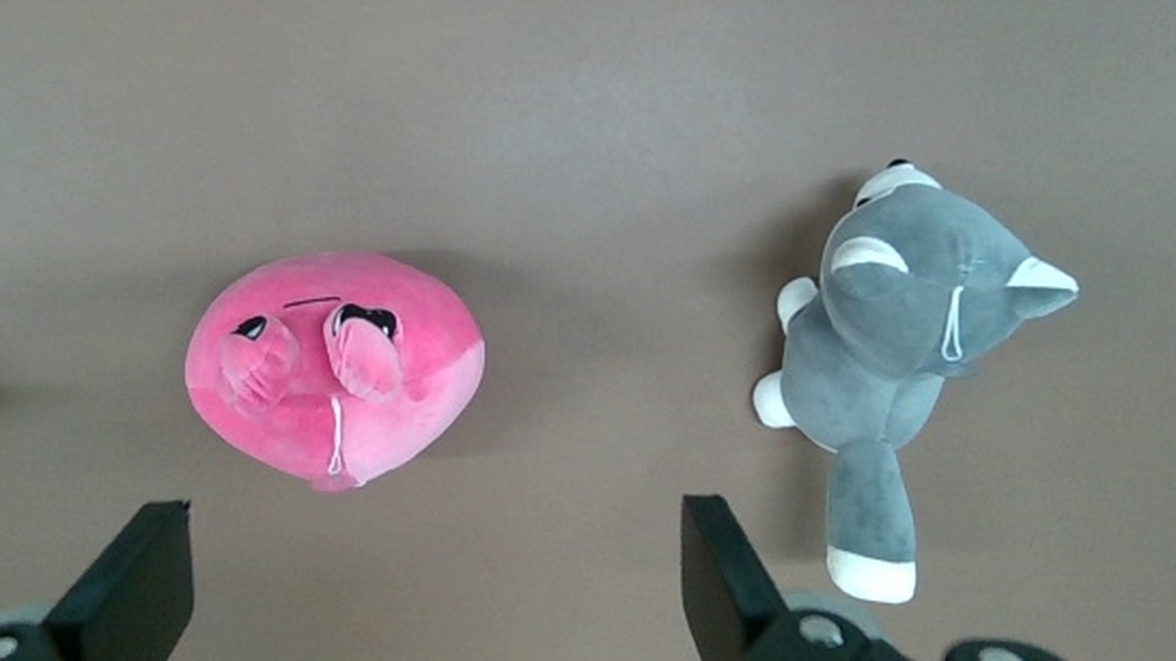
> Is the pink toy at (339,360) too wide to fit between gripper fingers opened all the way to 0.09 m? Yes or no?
Yes
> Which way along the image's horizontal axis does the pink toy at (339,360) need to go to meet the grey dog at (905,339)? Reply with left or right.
right
